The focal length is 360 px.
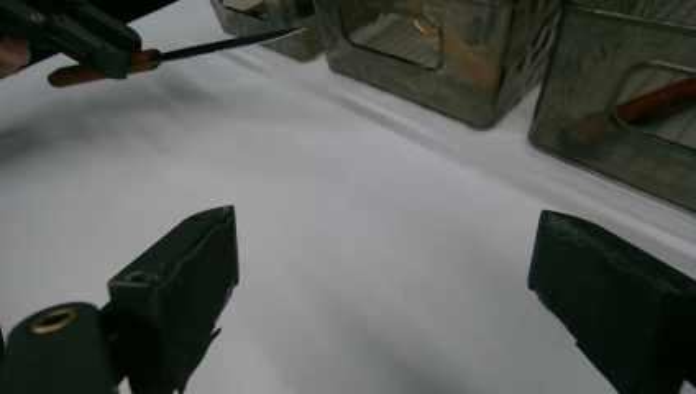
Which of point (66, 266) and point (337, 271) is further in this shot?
point (66, 266)

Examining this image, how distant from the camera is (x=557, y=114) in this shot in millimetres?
178

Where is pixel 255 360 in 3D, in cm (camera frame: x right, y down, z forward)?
(-4.0, 7.0, 15.3)

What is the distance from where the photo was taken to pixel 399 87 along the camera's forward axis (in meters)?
0.24

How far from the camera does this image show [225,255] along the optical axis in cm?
8.4

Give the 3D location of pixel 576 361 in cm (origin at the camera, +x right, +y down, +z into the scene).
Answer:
(8.5, 6.1, 13.1)

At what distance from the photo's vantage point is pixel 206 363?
156 mm

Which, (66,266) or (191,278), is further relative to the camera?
(66,266)

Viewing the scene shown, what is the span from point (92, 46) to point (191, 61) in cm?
14.8

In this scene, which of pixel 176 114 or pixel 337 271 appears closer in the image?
pixel 337 271

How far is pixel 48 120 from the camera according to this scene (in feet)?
1.09

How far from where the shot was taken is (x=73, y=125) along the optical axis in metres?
0.32

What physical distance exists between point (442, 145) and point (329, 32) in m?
0.12

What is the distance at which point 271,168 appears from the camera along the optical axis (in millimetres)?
232

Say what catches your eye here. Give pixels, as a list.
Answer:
- knife (222,45)

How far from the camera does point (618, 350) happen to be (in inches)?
2.67

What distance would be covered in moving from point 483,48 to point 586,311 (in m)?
0.15

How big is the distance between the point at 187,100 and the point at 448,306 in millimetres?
273
